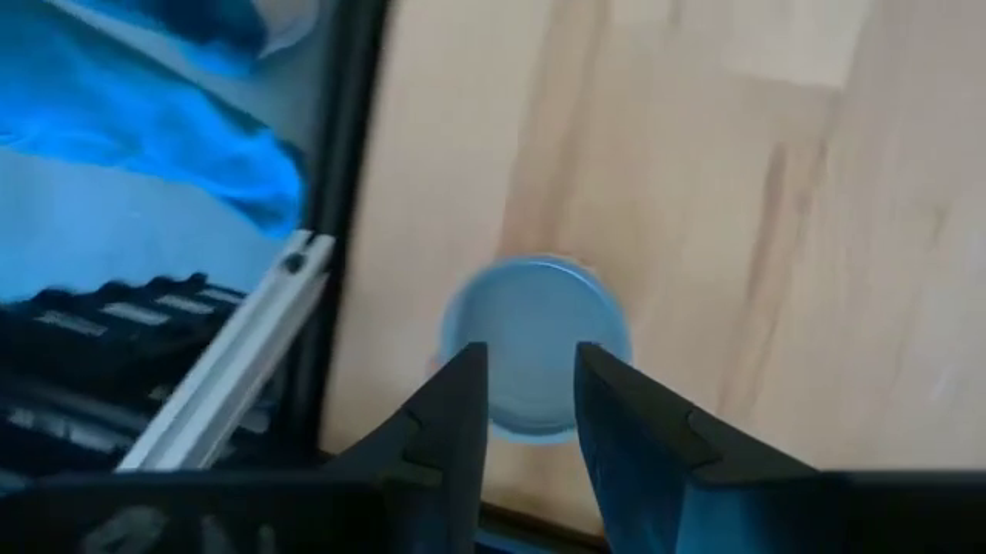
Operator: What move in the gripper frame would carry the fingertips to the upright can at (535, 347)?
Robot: 0.2 in right, 1.0 in down, 2.0 in forward.
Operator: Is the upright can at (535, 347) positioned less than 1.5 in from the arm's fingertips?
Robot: No.
